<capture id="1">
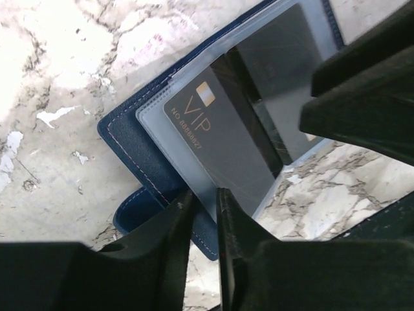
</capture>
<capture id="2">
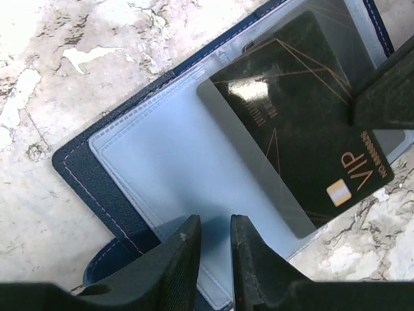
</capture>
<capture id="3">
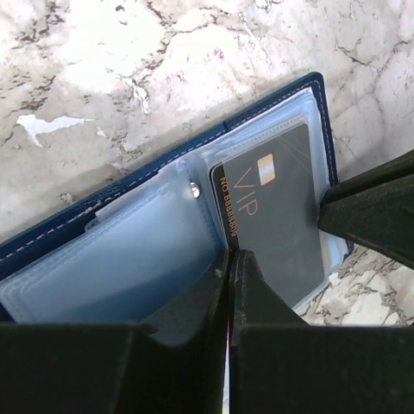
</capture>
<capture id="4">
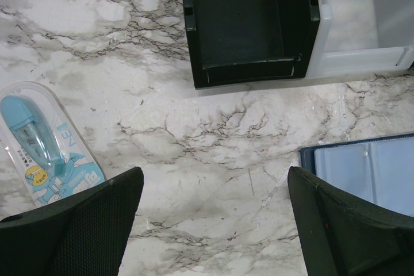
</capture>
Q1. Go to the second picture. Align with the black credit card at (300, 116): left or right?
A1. Right.

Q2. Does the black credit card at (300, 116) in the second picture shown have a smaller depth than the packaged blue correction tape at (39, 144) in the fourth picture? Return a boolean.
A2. True

